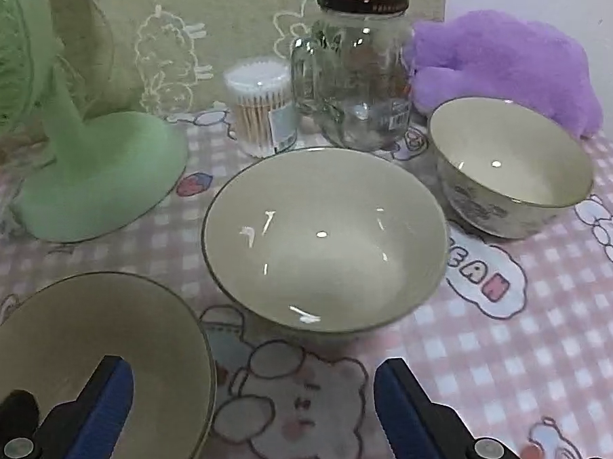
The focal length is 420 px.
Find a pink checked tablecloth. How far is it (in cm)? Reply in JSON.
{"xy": [560, 334], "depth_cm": 21.5}
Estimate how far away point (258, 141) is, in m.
0.347
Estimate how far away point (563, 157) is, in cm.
23.7
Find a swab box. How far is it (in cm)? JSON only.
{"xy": [259, 105], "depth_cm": 31.7}
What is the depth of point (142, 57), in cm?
38.1
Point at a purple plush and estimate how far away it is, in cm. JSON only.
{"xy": [506, 63], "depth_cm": 29.4}
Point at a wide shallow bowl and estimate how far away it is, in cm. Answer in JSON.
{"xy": [79, 327], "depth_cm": 20.1}
